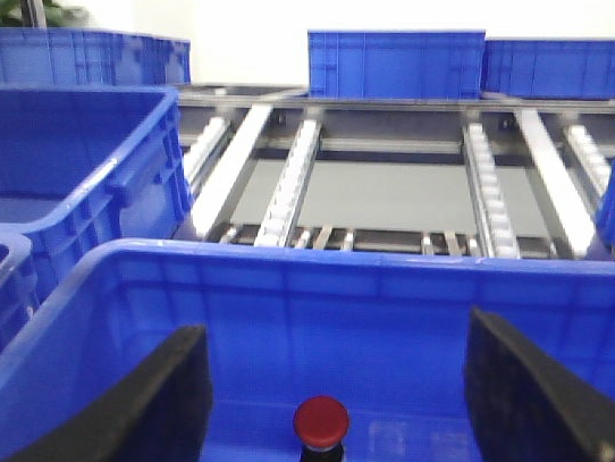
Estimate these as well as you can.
How far does the spot at <601, 226> lie from the point of view of this shot in centimetres? 67.6
Which sits in front relative to the camera, the spot at <523, 282> or the spot at <222, 459>? spot at <523, 282>
what depth is the spot at <40, 285> at
(Unit: centimetres) 45.2
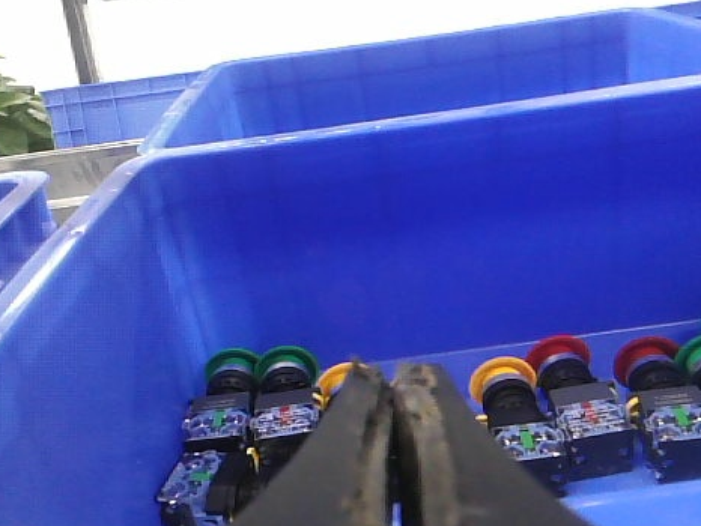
How far does the spot at <600, 347> lie from the point of view of this shot in centimetres? 46.4
Which sits in front relative to the camera, the spot at <399, 80> or the spot at <176, 391>? spot at <176, 391>
what depth is the spot at <121, 188> at
(Unit: centimetres) 38.1
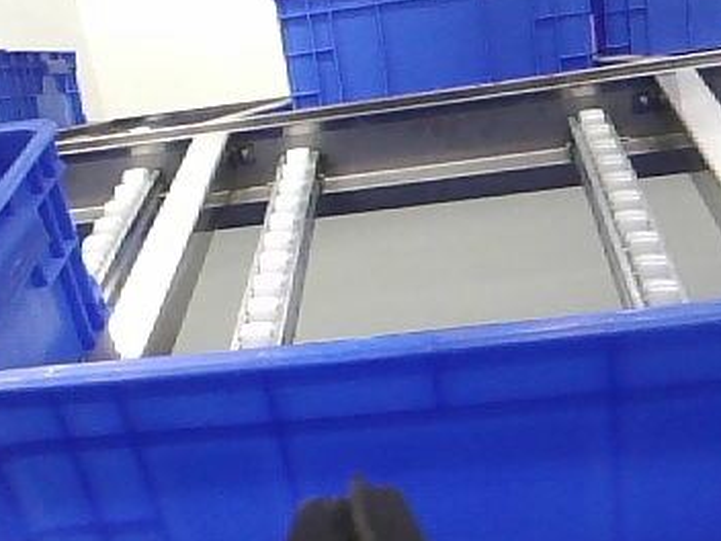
How far does the spot at <379, 466> lie from the point of view of this shot in centimetres? 43.5
Which sits in front relative to the camera, the spot at <529, 48> or the spot at <455, 519>? spot at <455, 519>
what depth is the spot at <220, 478> at
(Unit: centimetres) 44.3
